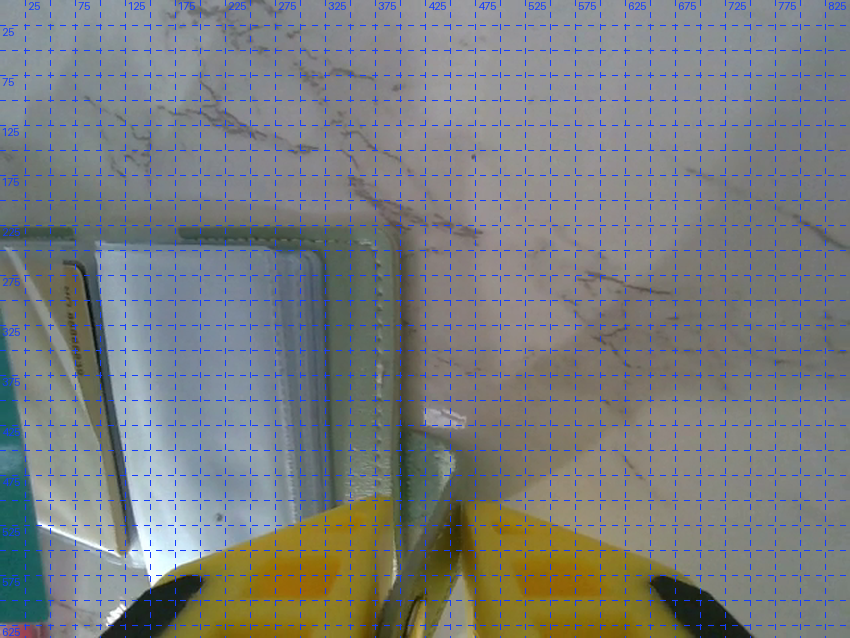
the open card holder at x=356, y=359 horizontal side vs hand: Left.
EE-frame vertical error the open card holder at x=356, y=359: Up 0.8 inches.
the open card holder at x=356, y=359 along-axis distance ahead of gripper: 0.9 inches.
